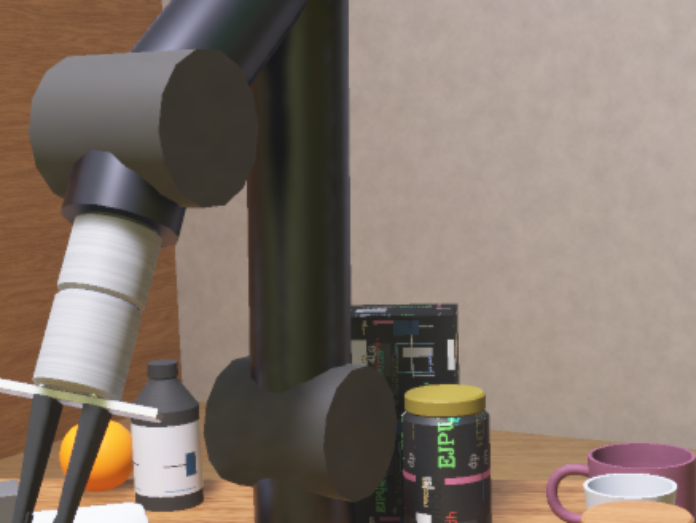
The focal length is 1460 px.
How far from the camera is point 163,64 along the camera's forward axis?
36.96 inches

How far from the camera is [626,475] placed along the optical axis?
1158 mm

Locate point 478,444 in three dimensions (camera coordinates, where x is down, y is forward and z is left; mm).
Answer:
(149, 1194, -107)

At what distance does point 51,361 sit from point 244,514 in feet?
1.700

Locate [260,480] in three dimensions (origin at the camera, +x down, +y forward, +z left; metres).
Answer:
(0.170, 1.135, 0.068)

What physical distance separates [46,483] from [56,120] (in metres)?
0.669

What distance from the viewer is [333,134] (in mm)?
1109

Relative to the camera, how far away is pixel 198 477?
4.709ft

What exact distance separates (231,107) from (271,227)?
0.487 feet

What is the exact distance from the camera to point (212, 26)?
39.54 inches

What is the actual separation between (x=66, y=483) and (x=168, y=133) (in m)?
0.229

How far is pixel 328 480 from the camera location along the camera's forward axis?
1089 millimetres

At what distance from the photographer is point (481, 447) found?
3.929 feet

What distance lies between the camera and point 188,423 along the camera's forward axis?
55.90 inches

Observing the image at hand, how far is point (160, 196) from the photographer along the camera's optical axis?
950mm

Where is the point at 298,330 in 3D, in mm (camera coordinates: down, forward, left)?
(52, 1108, 37)
